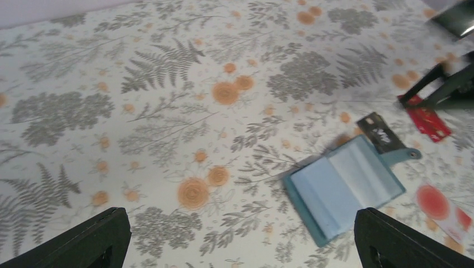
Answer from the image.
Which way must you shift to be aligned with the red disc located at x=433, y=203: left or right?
The answer is right.
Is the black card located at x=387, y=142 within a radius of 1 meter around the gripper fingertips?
Yes.
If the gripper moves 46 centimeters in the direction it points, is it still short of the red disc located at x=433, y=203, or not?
No.
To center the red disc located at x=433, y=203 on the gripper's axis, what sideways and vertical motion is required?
To line the gripper up with the red disc located at x=433, y=203 in its own frame, it should move 30.3 centimeters right and 18.8 centimeters down.
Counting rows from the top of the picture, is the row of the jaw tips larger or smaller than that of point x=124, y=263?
The row number is smaller for the jaw tips.
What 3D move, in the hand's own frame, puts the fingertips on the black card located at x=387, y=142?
Move the gripper 25.3 centimeters right, 11.8 centimeters down and 30.1 centimeters forward.
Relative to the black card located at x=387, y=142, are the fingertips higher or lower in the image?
The fingertips are lower in the image.
